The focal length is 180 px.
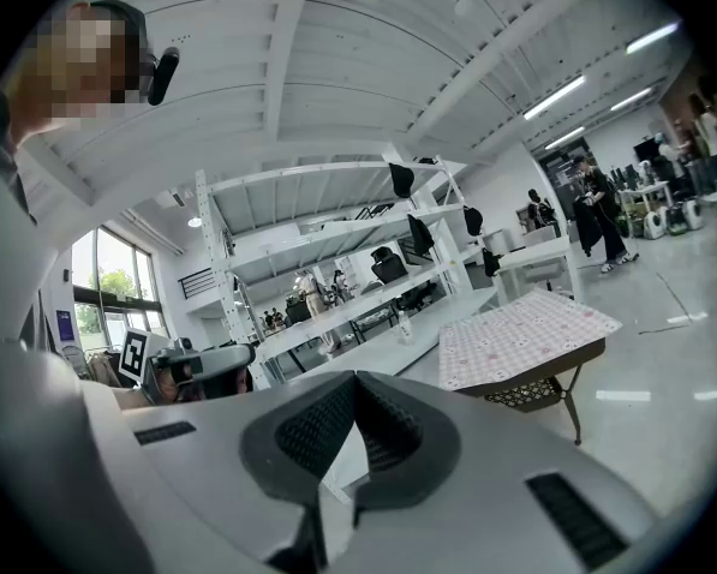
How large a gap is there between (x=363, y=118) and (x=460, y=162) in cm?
235.4

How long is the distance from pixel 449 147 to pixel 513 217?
2352 mm

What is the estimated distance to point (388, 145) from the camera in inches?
75.63

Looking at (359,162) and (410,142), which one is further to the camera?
(410,142)

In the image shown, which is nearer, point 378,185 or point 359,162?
point 359,162

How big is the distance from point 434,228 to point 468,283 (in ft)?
2.540

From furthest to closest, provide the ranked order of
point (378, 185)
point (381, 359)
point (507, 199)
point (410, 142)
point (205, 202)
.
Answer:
point (507, 199) > point (410, 142) > point (378, 185) > point (381, 359) > point (205, 202)

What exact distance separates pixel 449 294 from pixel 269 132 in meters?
2.513

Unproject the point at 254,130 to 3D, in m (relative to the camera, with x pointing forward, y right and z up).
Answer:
(1.277, -1.010, 1.510)

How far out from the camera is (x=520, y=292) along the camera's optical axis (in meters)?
1.808

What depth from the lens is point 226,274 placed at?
69.8cm

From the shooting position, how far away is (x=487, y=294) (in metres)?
1.422

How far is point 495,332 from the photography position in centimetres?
75.2

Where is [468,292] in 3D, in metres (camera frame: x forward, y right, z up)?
(1.745, 1.169, -0.058)

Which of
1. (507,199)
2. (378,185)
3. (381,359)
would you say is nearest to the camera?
(381,359)

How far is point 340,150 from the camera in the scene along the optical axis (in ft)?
5.687

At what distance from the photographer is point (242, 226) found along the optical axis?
1196 millimetres

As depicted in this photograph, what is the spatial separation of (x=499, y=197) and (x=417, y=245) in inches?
171.94

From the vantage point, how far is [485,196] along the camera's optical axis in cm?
379.1

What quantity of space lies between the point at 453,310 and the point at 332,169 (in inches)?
54.32

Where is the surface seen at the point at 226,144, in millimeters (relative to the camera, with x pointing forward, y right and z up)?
(1183, -1211, 1300)

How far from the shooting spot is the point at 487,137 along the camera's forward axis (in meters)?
2.468

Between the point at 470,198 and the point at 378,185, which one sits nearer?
the point at 378,185
